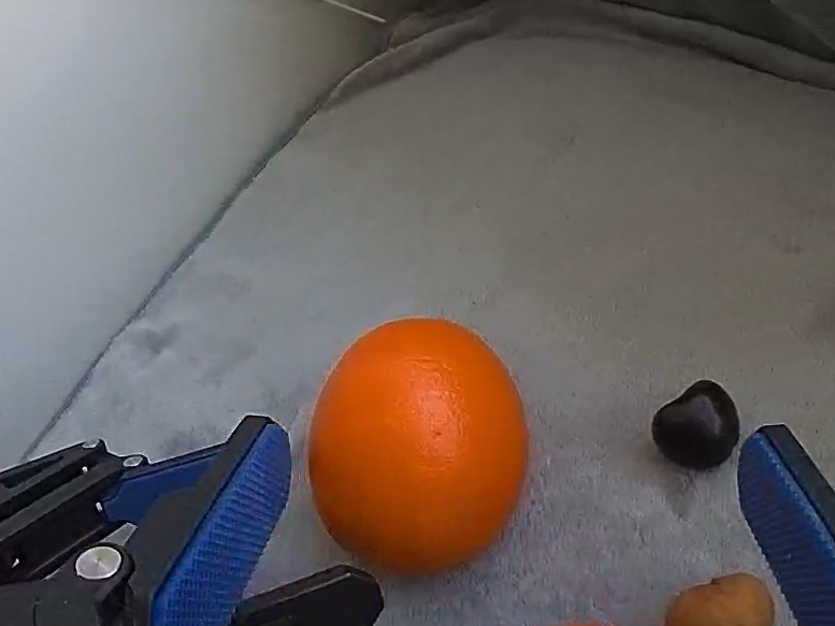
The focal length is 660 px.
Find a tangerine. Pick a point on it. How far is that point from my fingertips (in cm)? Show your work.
Where the fingertips would meet: at (515, 436), depth ~ 12.9 cm
Tangerine: at (418, 435), depth ~ 16.2 cm
Ahead = object depth - fingertip depth = 16.2 - 12.9 = 3.3 cm
Right of the fingertips ~ -2.4 cm
Down from the fingertips ~ 0.9 cm
Straight-line distance = sqrt(ahead**2 + right**2 + down**2) = sqrt(3.3**2 + (-2.4)**2 + 0.9**2) = 4.2 cm
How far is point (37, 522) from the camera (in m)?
0.139
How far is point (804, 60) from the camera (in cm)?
25.6
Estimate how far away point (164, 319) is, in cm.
31.1
